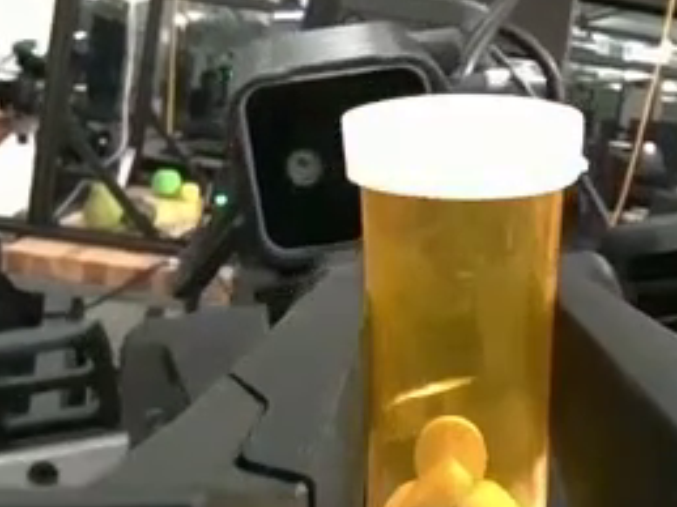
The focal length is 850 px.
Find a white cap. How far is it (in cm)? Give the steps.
Location: (456, 147)
Endpoints: (346, 147), (581, 147)
Apparent size = 581 - 346 = 235 px
Real size ≈ 2.5 cm
Distance = focal length · real size / apparent size = 850 · 2.5 / 235 = 9.0 cm
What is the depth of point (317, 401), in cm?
7.0
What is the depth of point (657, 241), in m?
0.180
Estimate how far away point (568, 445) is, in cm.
9.3
